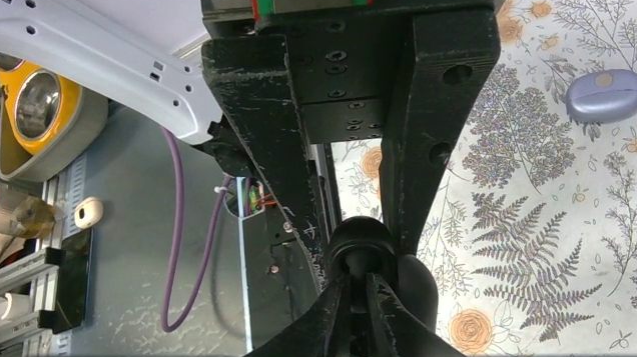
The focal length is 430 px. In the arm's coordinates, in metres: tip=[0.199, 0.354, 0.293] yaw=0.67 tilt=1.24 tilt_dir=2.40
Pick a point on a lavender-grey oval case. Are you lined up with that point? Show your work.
Lavender-grey oval case: at (605, 94)
Spot straight below the gripper: (358, 283)
Error right in the picture ≈ 0.123 m
Error up in the picture ≈ 0.210 m
Picture right, in the arm's axes = (cos(yaw), sin(yaw)) = (cos(0.67), sin(0.67)) = (0.784, 0.621)
Picture up, in the arm's axes = (-sin(yaw), cos(yaw)) = (-0.621, 0.784)
Move = error right × picture right + error up × picture up = 0.123 × (0.784, 0.621) + 0.210 × (-0.621, 0.784) = (-0.034, 0.241) m
New position = tip + move = (0.199, 0.354) + (-0.034, 0.241) = (0.165, 0.595) m
Length of the move = √((-0.034)² + 0.241²) = 0.243 m
Lined up (within 0.02 m)? 0.243 ≥ 0.02, so no
